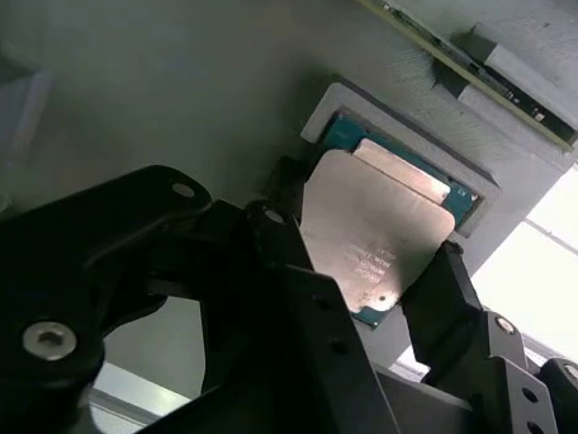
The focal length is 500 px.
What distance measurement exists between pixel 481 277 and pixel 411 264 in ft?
0.145

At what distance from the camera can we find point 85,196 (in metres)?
0.095

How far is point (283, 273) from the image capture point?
9.0 cm

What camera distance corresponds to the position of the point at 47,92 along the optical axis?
150 millimetres

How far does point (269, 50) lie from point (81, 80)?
54 millimetres

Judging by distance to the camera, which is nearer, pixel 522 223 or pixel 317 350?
pixel 317 350

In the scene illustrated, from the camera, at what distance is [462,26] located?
0.431ft

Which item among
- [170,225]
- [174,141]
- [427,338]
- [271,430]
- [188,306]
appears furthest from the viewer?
[188,306]

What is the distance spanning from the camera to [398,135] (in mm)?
136

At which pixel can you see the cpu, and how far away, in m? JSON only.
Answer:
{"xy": [375, 232], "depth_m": 0.138}

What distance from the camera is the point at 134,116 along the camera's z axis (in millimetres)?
151

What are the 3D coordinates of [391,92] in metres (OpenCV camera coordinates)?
(0.029, -0.035, 0.141)

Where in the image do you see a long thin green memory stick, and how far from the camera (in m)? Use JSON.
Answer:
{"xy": [432, 42], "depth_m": 0.121}

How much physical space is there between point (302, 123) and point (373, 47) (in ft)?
0.094

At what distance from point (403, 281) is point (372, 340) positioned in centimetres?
4.2

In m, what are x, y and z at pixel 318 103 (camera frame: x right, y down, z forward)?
(0.008, -0.030, 0.133)

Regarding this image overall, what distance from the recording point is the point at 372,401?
69mm

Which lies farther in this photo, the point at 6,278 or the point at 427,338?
the point at 427,338

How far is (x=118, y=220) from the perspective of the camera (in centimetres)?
9.3
